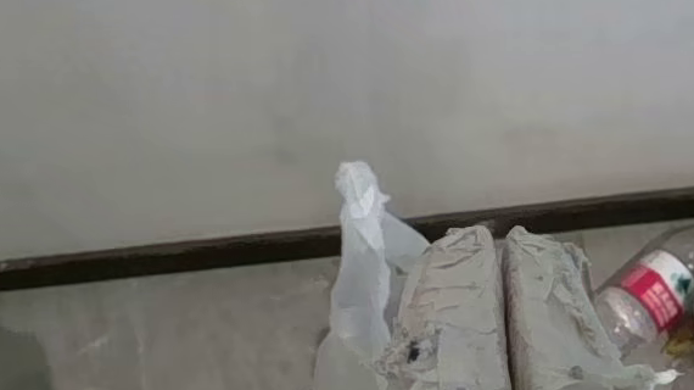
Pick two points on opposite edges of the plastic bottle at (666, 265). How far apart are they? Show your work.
True span ≈ 6.2 cm
Edge pixels: (647, 244), (691, 292)
Apparent span = √((691 − 647)² + (292 − 244)²) = 65 px
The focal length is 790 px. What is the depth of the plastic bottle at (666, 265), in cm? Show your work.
Distance from the camera = focal length × true span ÷ apparent span = 790 × 6.2 ÷ 65 = 75.4 cm
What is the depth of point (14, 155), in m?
0.638
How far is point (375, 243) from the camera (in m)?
0.468
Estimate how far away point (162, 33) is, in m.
0.529
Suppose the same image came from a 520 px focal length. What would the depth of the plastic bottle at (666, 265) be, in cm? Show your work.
Distance from the camera = focal length × true span ÷ apparent span = 520 × 6.2 ÷ 65 = 49.6 cm
